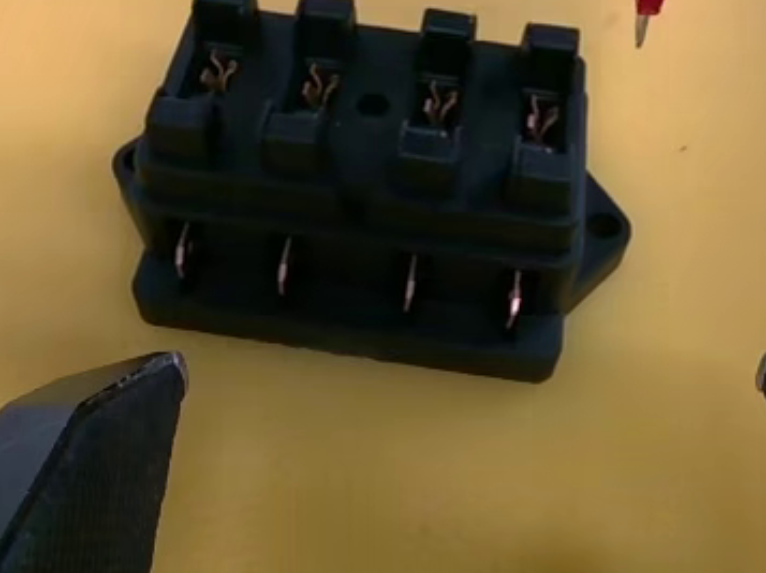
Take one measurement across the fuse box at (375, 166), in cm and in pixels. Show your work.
True size ~ 5.2 cm
Opposite edges: (349, 352), (394, 31)
Apparent size = sqrt((394 - 349)**2 + (352 - 31)**2) = 324 px
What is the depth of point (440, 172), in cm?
11.7
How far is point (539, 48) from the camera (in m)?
0.13
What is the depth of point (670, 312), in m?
0.14
